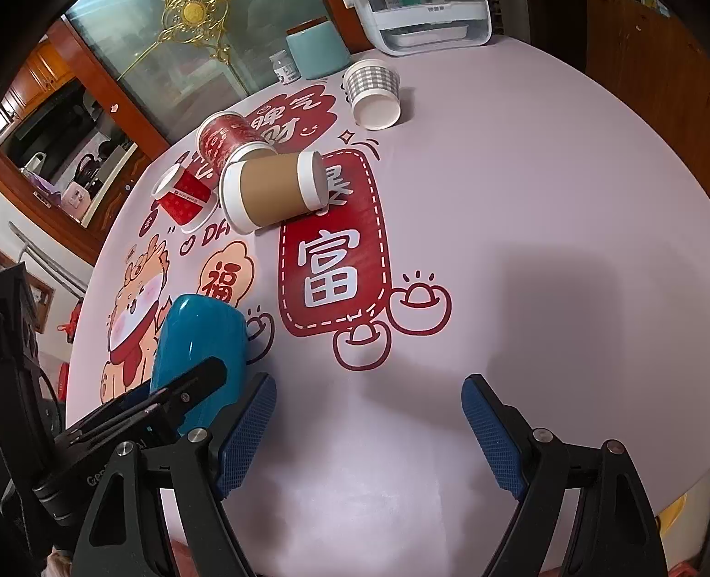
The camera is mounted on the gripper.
<question>In this picture, how far from the camera is the spot at (418, 238)? Round it. Answer in a sentence.</question>
<answer>The depth of the spot at (418, 238) is 0.21m.</answer>
<question>I'm wondering how far the spot at (299, 533) is from the spot at (515, 329). Round it. Answer in a sentence.</question>
<answer>Measured in 3D, the distance from the spot at (515, 329) to the spot at (299, 533) is 0.20m.</answer>
<question>Is the camera closer to the spot at (500, 165) than to the spot at (299, 533)? Answer yes or no.</question>
<answer>No.</answer>
<question>In three-dimensional space, how far apart are the spot at (281, 191) and the spot at (467, 457)? Round it. Answer in a sentence.</question>
<answer>The distance separating the spot at (281, 191) and the spot at (467, 457) is roughly 0.23m.</answer>
<question>What's the camera depth reading for the spot at (281, 191)? Round it. Answer in a sentence.</question>
<answer>In camera coordinates, the spot at (281, 191) has a depth of 0.22m.</answer>
<question>Under 0.5m from the camera, the spot at (320, 119)? Answer yes or no.</question>
<answer>Yes.</answer>
